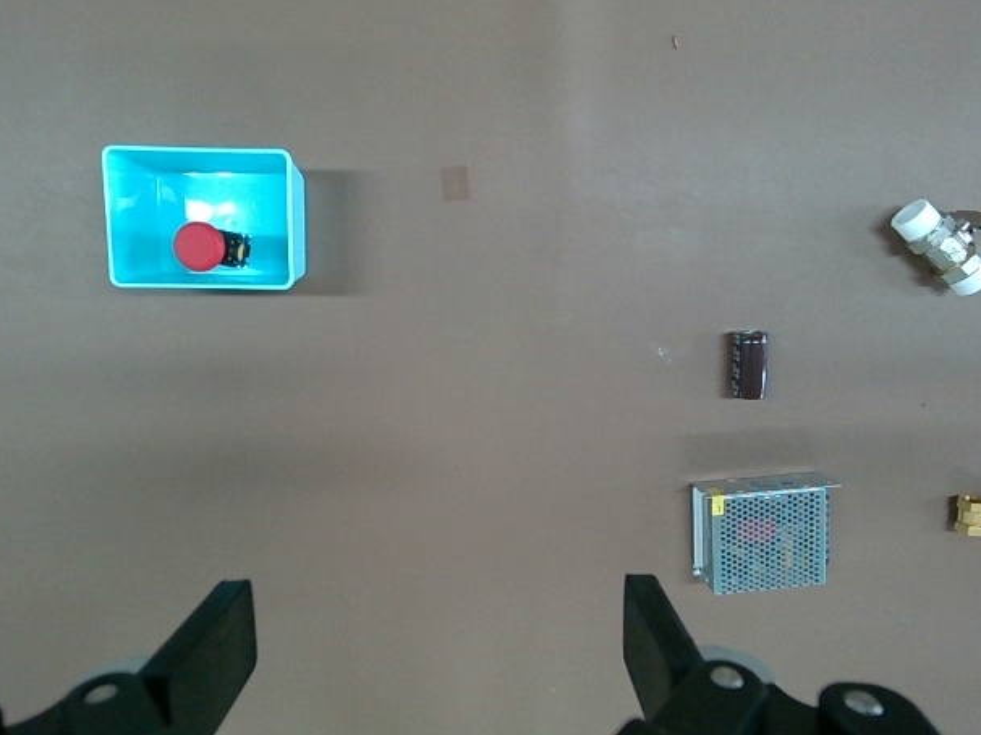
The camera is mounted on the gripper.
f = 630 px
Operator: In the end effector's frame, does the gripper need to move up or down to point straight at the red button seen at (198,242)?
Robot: Go up.
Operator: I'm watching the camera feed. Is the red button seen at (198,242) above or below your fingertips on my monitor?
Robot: The red button seen at (198,242) appears above the fingertips in the photo.
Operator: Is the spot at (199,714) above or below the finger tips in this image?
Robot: In the image, the spot at (199,714) is below the finger tips.
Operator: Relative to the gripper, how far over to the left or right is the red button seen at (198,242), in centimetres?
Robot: Looks like 21.0 cm left.
